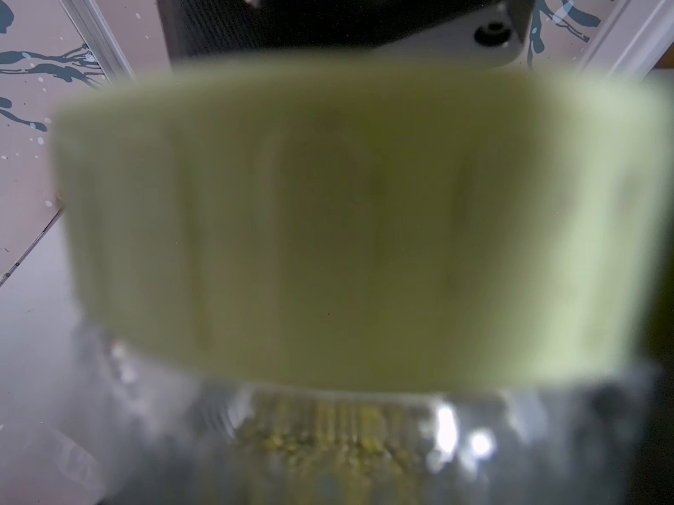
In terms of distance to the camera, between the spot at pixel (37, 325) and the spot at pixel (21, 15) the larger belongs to the spot at pixel (21, 15).
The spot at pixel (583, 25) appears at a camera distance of 49.9 centimeters.
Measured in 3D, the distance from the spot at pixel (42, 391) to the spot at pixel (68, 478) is 29.3 centimeters.
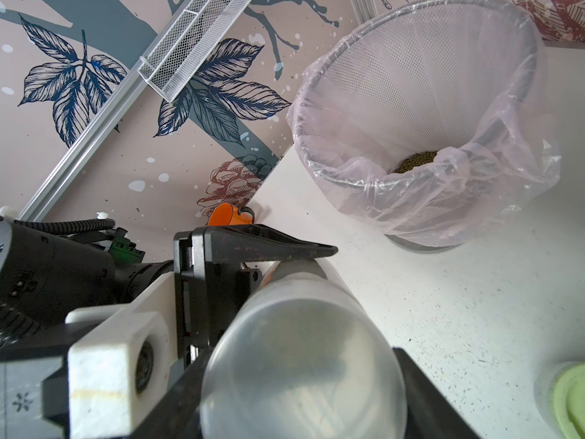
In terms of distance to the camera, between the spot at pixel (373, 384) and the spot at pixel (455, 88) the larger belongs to the spot at pixel (455, 88).
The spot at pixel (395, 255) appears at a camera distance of 46.1 centimeters.
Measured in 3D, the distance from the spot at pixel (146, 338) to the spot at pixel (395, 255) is 43.7 centimeters.
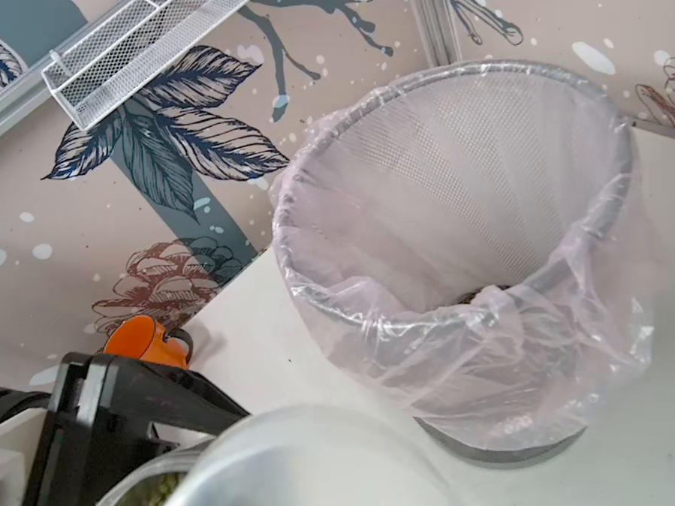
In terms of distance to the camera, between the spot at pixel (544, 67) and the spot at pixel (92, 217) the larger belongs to the spot at pixel (92, 217).
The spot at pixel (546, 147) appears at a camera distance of 40.7 centimeters.
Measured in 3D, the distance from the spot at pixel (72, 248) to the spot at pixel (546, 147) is 62.4 centimeters.
